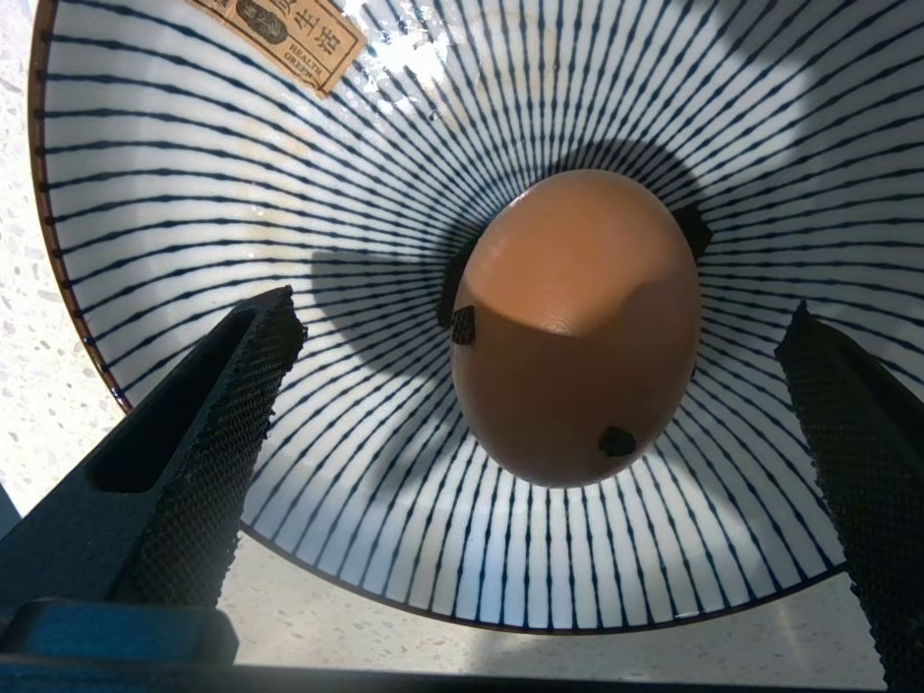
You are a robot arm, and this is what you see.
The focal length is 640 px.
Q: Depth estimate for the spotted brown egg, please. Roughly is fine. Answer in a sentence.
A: The z-distance from the camera to the spotted brown egg is 96 millimetres.
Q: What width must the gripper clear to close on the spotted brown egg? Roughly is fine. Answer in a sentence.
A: In reality, the spotted brown egg is 41 millimetres wide.
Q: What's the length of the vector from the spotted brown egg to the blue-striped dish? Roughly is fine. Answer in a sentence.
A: A string stretched from the spotted brown egg to the blue-striped dish would measure 74 millimetres.
